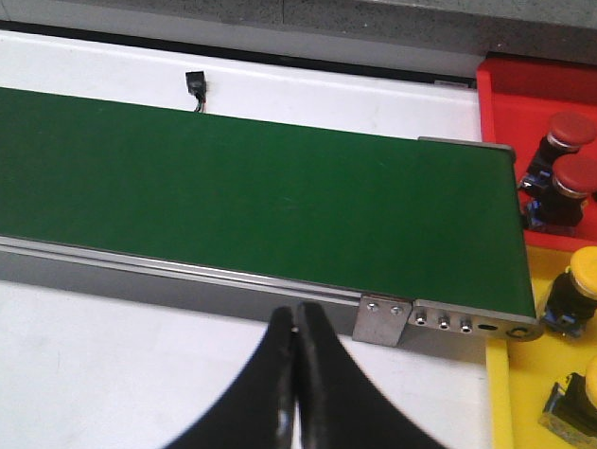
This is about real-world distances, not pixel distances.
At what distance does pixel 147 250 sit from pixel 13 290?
0.472ft

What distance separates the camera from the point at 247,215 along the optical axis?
0.337m

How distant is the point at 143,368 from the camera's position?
0.341 meters

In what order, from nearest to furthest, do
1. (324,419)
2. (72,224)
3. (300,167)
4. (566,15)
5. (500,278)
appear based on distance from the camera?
(324,419), (500,278), (72,224), (300,167), (566,15)

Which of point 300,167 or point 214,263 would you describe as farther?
point 300,167

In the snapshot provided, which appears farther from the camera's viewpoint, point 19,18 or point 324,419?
point 19,18

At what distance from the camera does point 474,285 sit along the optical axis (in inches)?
12.03

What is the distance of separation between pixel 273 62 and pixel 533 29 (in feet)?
0.911

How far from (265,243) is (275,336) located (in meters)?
0.227

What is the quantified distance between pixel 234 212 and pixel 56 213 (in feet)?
0.416

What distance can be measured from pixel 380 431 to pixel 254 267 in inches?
9.79

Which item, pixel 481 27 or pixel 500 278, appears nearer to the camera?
pixel 500 278

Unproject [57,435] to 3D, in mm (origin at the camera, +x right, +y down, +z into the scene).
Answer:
(-160, 140, 314)

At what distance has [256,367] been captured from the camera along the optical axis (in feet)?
0.279

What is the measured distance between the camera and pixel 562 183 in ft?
1.172

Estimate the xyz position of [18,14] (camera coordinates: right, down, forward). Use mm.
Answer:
(-352, -263, 581)

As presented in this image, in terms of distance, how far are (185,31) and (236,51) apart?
62 mm

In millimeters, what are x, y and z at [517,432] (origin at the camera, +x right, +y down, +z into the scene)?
(145, 138, 315)

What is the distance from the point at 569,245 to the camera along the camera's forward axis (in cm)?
37.2

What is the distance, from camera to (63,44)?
577 millimetres

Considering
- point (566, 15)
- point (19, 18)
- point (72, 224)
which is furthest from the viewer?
point (19, 18)

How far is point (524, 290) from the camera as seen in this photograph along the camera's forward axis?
0.304 metres

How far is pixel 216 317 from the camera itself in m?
0.365
